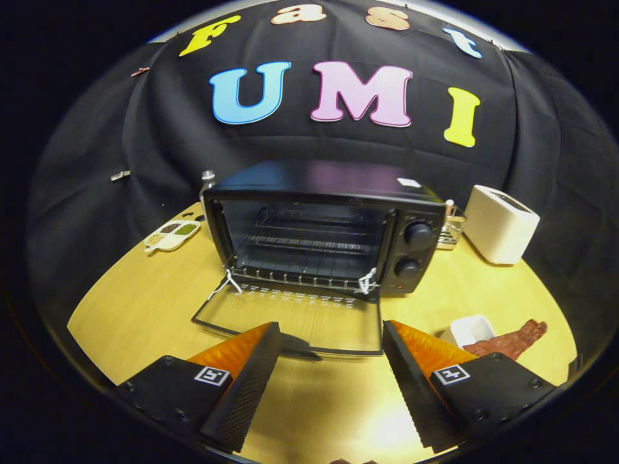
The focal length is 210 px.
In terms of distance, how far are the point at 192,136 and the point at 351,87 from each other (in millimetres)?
621

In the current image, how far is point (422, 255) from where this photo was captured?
0.26 metres

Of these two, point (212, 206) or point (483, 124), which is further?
point (483, 124)

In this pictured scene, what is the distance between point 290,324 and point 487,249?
482 mm

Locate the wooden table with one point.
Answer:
(132,309)

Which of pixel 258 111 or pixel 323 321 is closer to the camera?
pixel 323 321

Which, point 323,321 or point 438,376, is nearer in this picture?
point 438,376

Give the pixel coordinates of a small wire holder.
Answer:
(452, 229)

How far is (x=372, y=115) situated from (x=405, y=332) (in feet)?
2.45

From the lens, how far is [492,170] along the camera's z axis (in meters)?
0.62

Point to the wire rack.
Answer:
(305, 248)

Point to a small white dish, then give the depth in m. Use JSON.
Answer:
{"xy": [472, 330], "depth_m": 0.200}

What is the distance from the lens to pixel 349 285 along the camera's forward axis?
0.30 meters

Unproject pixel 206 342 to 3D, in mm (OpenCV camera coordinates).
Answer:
(-158, 181, 242)

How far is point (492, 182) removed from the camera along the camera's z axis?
2.137 feet

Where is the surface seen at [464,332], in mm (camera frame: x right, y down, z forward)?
(212, 161, 201)

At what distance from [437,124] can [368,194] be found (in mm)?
670

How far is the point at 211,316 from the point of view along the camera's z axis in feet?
0.93

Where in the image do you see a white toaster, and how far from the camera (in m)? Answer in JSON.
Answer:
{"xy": [500, 224], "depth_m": 0.332}

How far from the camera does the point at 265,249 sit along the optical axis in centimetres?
40.1

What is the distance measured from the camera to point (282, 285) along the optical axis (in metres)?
0.36

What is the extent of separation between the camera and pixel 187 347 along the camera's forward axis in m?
0.23

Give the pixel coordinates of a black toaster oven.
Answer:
(325, 225)
